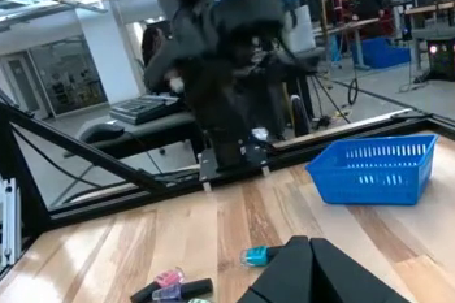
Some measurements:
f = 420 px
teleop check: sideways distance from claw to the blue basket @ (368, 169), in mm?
right: 109 millimetres
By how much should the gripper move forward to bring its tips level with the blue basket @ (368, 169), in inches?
15.6 inches
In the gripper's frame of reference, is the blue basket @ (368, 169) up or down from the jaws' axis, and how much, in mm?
down: 113 millimetres
